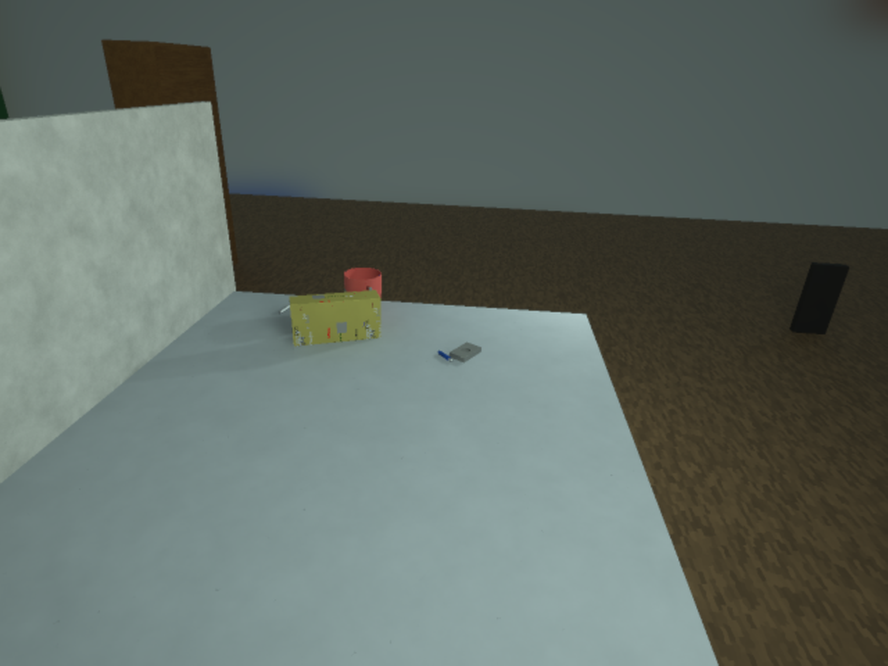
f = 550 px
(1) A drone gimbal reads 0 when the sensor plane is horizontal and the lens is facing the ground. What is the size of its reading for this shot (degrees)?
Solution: 65
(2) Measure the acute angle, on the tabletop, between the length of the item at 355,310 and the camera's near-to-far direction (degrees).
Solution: 72
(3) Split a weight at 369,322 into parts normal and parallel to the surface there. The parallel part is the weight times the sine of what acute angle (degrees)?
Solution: 90
